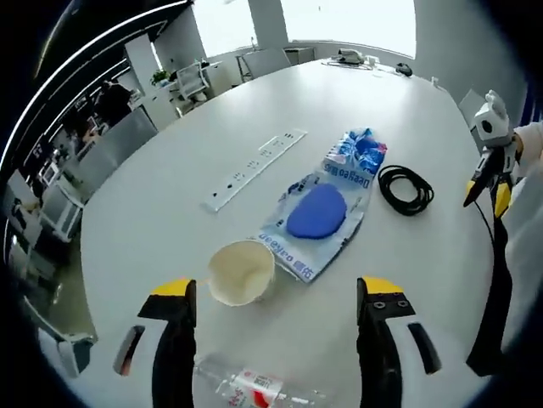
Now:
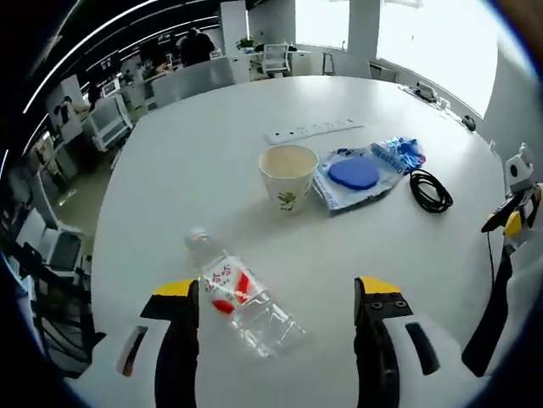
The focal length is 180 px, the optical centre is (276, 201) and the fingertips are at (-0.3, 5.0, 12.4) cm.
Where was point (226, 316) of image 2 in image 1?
out of view
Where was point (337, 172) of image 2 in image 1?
[297, 225]
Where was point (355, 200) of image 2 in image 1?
[329, 255]
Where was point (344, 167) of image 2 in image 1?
[302, 213]
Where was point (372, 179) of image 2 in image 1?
[339, 215]
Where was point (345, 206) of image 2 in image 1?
[321, 268]
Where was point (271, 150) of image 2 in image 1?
[216, 256]
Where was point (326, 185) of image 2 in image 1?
[291, 250]
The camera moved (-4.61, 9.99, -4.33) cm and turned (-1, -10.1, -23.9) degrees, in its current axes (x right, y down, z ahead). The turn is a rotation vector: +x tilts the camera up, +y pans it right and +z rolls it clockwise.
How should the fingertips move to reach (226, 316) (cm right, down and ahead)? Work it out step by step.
Match in image 1: out of view, so can't triangulate
Depth ≈ 13.4 cm
Right of the camera ≈ -4.6 cm
Down from the camera ≈ 10.4 cm
Offset = (right, down, depth) - fingertips = (-4.6, 10.4, 13.4) - (-0.3, 5.0, 12.4) = (-4.3, 5.4, 1.0) cm
Between the fingers? no
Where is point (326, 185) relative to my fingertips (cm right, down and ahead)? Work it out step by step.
Match in image 1: (291, 250)
Lens distortion: small
With the camera's turn undone = (291, 250) rotated by (1, 10.1, 23.9) degrees = (301, 256)
Parallax in y = 256 - 185 = 71 px
Pixels from centre = 256 - 201 = 55 px
Depth = (focal length · move down - pixels from centre · move ahead) / parallax = (180 · 9.99 - 55 · (-4.33)) / 71 = (1798.2 - (-238.15)) / 71 = 2036.35 / 71 = 28.7 cm
Right of the camera = (x - centre x) · depth / focal length = (326 - 276) · 28.7 / 180 = 8.0 cm
Down from the camera = (y - centre y) · depth / focal length = (185 - 201) · 28.7 / 180 = -2.6 cm
Offset = (right, down, depth) - fingertips = (8.0, -2.6, 28.7) - (-0.3, 5.0, 12.4) = (8.3, -7.6, 16.3) cm
Between the fingers? no
